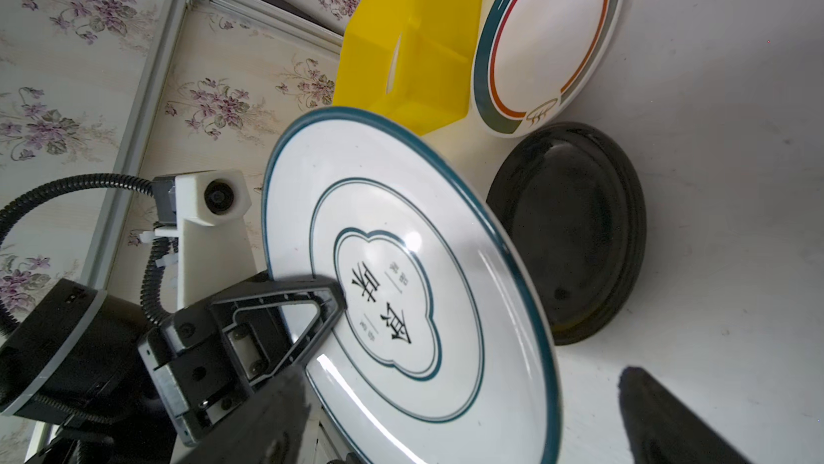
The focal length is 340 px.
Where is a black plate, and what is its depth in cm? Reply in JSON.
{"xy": [571, 232], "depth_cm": 24.4}
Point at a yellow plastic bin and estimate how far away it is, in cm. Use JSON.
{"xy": [420, 25], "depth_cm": 35.9}
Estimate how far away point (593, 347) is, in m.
0.219
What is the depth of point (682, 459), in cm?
6.7
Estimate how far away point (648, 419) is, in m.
0.079
